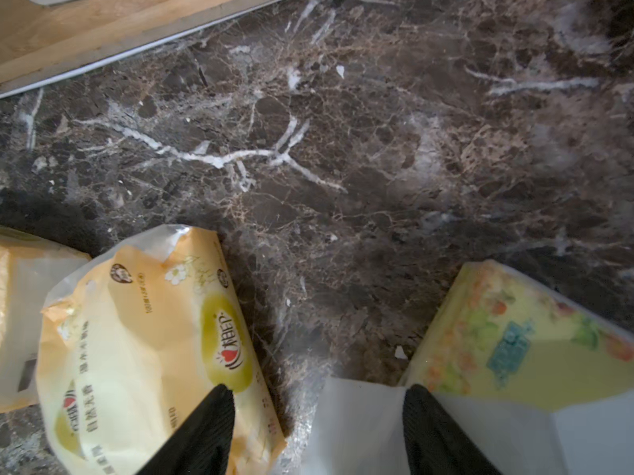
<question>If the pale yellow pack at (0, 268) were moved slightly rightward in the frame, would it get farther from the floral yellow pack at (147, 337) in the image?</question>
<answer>no</answer>
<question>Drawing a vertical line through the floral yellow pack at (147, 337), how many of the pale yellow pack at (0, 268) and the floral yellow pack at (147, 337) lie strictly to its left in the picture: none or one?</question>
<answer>one</answer>
